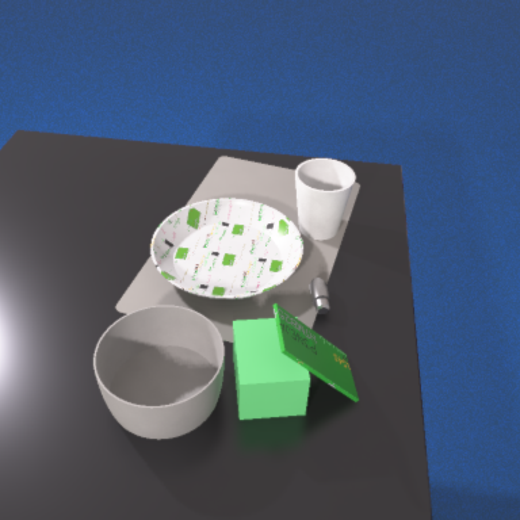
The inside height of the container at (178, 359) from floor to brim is 5.5 cm.
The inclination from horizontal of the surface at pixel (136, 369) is 0 degrees.
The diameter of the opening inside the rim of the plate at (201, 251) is 17.6 cm.
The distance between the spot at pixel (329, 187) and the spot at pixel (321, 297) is 17.3 cm.
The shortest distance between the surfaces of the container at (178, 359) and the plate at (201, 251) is 5.1 cm.
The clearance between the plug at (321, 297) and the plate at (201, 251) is 2.3 cm.
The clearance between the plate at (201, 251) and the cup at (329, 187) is 1.4 cm.
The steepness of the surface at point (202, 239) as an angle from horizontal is 0 degrees.
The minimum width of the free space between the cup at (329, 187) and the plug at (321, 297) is 8.3 cm.
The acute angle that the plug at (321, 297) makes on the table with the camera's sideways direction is 85 degrees.
